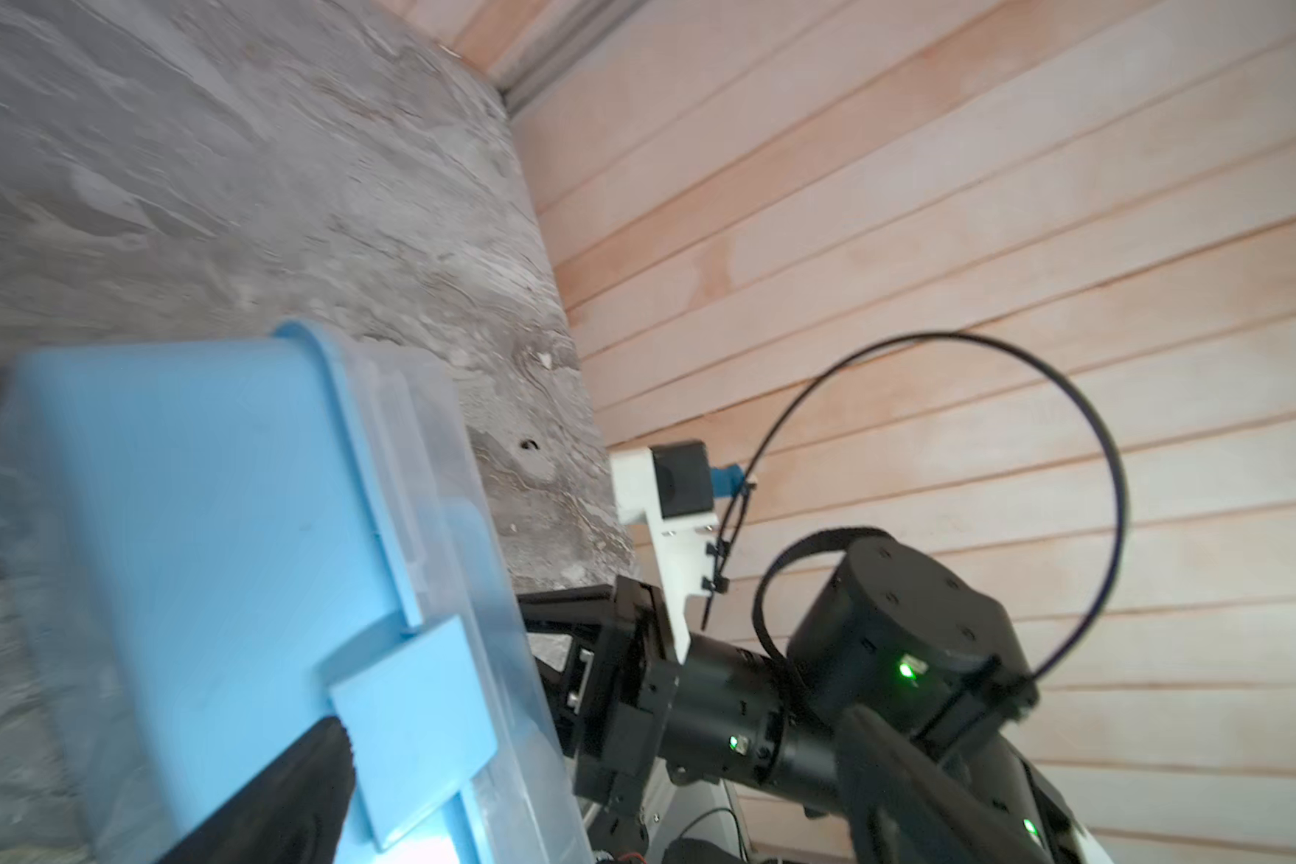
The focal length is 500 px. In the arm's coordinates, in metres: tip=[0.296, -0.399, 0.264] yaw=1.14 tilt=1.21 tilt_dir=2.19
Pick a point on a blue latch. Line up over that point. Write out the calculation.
Blue latch: pixel (411, 712)
Where the gripper would land: (146, 740)
Gap right in the picture ≈ 0.023 m
Gap up in the picture ≈ 0.008 m
Picture right, in the arm's axes = (cos(yaw), sin(yaw)) = (cos(1.14), sin(1.14)) = (0.418, 0.909)
Picture up, in the arm's axes = (-sin(yaw), cos(yaw)) = (-0.909, 0.418)
Move = gap right × picture right + gap up × picture up = 0.023 × (0.418, 0.909) + 0.008 × (-0.909, 0.418) = (0.002, 0.024) m
New position = tip + move = (0.296, -0.399) + (0.002, 0.024) = (0.298, -0.375) m
Length of the move = √(0.002² + 0.024²) = 0.024 m
Lined up already (within 0.02 m)? 0.024 ≥ 0.02, so no
